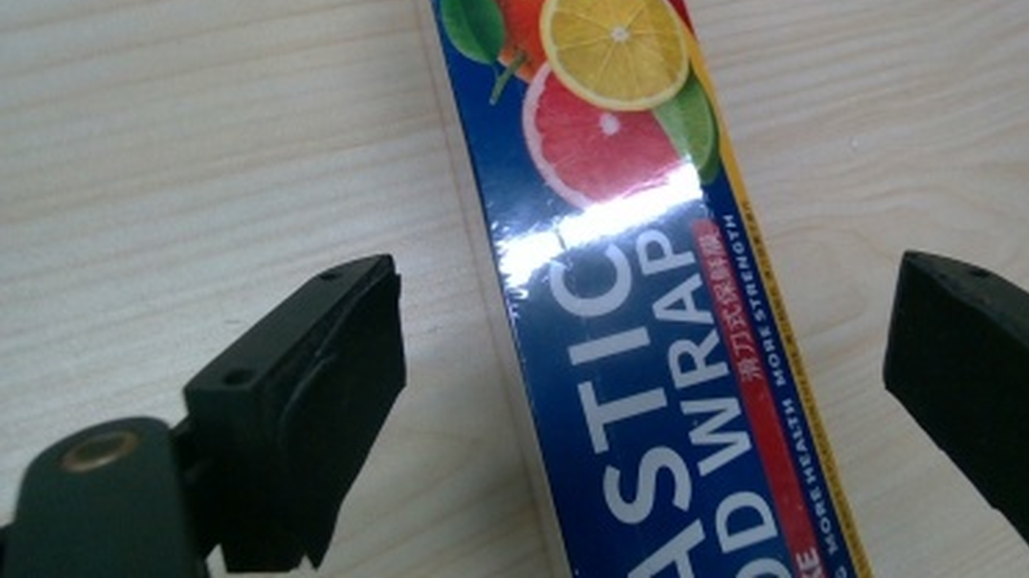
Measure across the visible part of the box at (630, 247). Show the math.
True size: about 4.8 cm
Opposite edges: (498, 284), (751, 215)
Size in pixels = sqrt((751 - 498)^2 + (284 - 215)^2) = 262 px
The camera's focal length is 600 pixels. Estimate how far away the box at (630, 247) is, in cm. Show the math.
Distance from the camera = focal length * true size / size in pixels = 600 * 4.8 / 262 = 11.0 cm
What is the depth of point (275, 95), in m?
0.15
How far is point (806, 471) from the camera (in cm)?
10.0
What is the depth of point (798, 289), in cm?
17.0
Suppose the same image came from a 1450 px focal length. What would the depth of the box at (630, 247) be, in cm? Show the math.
Distance from the camera = focal length * true size / size in pixels = 1450 * 4.8 / 262 = 26.6 cm
